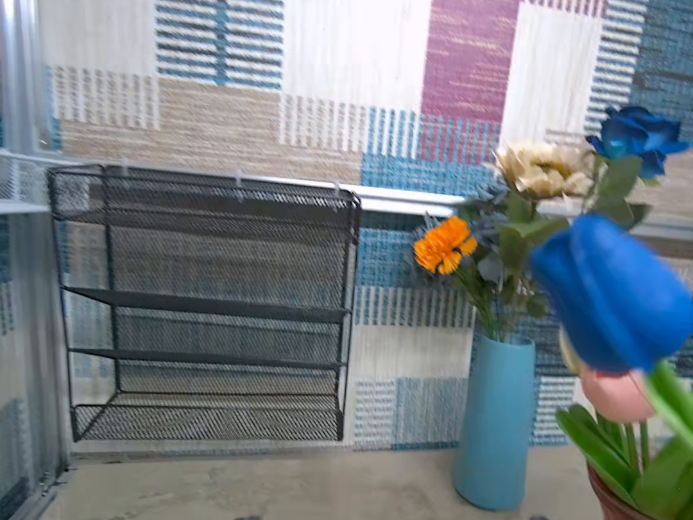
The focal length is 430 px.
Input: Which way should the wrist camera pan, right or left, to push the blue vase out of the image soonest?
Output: Left.
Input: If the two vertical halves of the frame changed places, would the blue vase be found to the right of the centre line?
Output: No.
